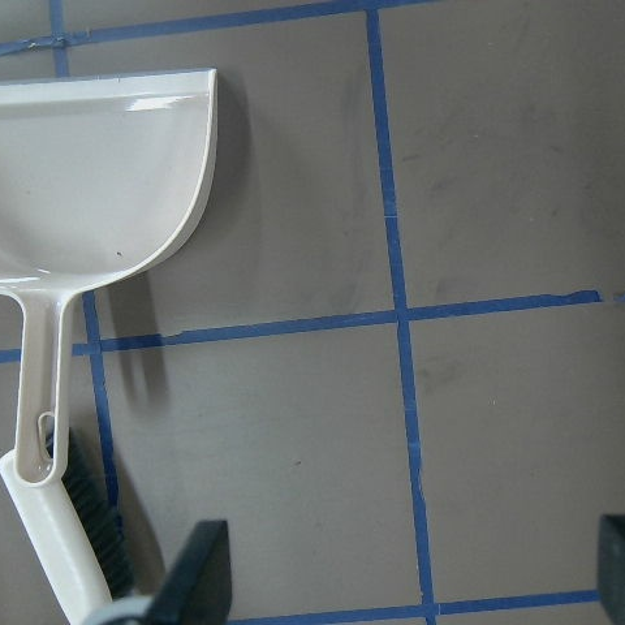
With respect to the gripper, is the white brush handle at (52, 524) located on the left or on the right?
The white brush handle at (52, 524)? left.
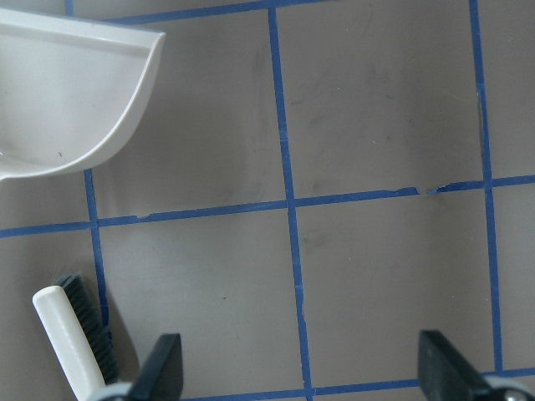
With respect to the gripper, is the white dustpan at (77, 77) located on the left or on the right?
The white dustpan at (77, 77)? left.
